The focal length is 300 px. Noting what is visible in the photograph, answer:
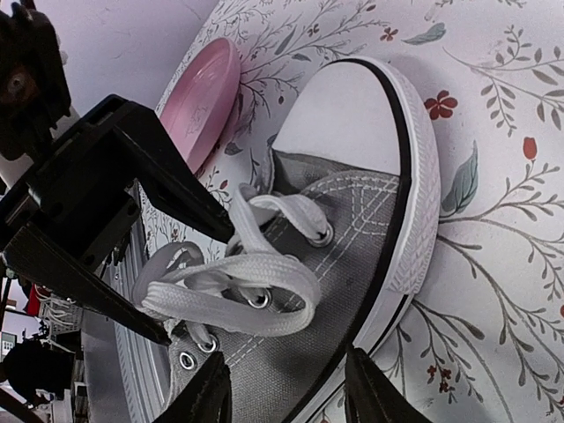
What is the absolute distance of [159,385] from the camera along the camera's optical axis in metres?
0.255

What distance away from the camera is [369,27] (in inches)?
6.68

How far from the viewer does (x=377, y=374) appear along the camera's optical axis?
7.2 centimetres

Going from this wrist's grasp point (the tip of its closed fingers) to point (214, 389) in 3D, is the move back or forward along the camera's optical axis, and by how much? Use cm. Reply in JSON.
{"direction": "back", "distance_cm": 1.8}

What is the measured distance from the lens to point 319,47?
8.04 inches

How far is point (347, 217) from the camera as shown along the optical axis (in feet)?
0.327

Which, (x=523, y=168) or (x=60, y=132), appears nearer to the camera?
(x=523, y=168)

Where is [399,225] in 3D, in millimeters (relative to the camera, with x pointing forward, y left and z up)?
(97, -39, -5)

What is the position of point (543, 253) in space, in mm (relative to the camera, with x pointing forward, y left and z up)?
(77, -91, -15)

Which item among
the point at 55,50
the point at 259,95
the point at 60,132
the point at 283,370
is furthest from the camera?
the point at 259,95

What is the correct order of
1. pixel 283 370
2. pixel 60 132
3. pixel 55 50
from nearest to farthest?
pixel 55 50, pixel 283 370, pixel 60 132

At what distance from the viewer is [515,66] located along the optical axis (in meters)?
0.095

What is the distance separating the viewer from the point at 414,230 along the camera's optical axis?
0.097 metres

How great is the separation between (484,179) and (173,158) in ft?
0.436

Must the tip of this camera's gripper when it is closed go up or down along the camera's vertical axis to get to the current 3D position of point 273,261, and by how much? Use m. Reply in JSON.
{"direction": "up", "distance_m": 0.037}

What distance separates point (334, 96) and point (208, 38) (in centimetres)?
44.3

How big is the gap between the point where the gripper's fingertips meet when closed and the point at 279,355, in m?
0.011

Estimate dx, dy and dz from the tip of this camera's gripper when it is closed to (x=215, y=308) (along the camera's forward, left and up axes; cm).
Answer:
(0.4, 2.4, 1.9)

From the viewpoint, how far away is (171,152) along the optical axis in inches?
5.08

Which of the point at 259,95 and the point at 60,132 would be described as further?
the point at 259,95

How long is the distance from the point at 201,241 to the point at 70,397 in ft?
3.092

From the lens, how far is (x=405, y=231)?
9.7cm

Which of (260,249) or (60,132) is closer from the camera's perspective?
(260,249)

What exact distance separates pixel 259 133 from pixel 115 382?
43.9cm

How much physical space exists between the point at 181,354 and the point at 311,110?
0.390ft

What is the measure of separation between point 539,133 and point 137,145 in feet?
0.562

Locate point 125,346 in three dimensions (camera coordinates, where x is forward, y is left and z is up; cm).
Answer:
(34.6, 21.7, -18.8)
